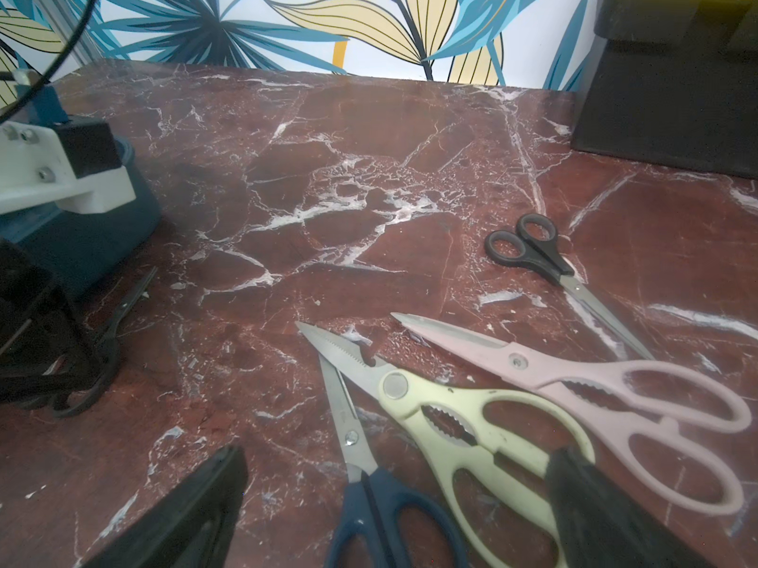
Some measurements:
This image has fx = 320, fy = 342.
Question: Distance and direction, both horizontal and vertical, from the gripper's aim to the blue-handled scissors located at (377, 495)?
Answer: 0.009 metres to the left, 0.080 metres down

Question: How far ahead of the fingertips, along the approach axis, is the blue-handled scissors located at (377, 495)?
Answer: 0.039 metres

